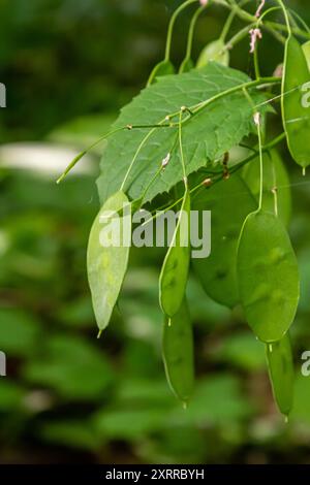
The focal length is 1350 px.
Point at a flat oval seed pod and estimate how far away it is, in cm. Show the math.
Location: (109, 256)
Edge pixels: (99, 328), (117, 192)
Apparent size = √((117 - 99)² + (328 - 192)²) = 137 px
Real size ≈ 5.0 cm
Depth = focal length · real size / apparent size = 1350 · 5.0 / 137 = 49.3 cm
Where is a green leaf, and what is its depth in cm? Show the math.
Location: (194, 131)
Edge pixels: (99, 185), (248, 79)
Apparent size = √((248 - 99)² + (185 - 79)²) = 183 px
Real size ≈ 7.3 cm
Depth = focal length · real size / apparent size = 1350 · 7.3 / 183 = 53.9 cm
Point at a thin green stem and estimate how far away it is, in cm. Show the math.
Location: (260, 162)
Edge pixels: (258, 114), (260, 209)
Apparent size = √((260 - 258)² + (209 - 114)²) = 95 px
Real size ≈ 3.6 cm
Depth = focal length · real size / apparent size = 1350 · 3.6 / 95 = 51.2 cm
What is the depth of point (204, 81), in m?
0.554
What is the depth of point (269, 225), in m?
0.493
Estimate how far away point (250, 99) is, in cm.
53.8
